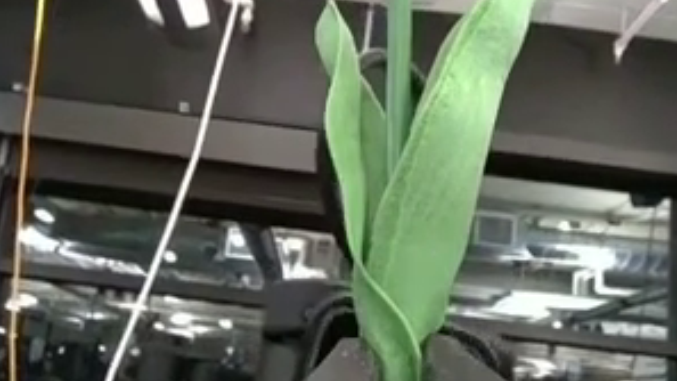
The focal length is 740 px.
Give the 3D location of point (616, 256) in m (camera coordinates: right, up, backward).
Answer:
(1.326, -0.319, -3.514)

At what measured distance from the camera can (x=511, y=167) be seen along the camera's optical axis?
3.383 metres

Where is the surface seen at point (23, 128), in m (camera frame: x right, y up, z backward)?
(-1.372, 0.265, -3.214)

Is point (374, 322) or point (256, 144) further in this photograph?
point (256, 144)

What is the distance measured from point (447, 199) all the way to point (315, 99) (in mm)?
3199

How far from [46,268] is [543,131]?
7.727ft

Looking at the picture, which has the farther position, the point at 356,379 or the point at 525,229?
the point at 525,229

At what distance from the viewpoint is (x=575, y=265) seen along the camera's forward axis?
138.02 inches

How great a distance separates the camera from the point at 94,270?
3.385m

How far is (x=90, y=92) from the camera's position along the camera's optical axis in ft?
10.747

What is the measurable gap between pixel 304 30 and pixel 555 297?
5.588 feet

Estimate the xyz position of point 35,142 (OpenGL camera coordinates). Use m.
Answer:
(-1.343, 0.209, -3.262)

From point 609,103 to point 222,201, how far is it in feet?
5.960

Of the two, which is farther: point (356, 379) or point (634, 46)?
point (634, 46)

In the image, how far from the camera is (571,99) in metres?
3.407

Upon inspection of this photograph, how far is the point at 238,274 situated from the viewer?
136.11 inches

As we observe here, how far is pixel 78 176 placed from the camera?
3.253 m

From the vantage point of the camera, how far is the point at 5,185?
10.641 feet

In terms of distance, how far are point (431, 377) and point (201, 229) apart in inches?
136.64

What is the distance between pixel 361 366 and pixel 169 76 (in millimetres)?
3352

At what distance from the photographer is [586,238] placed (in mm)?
3528
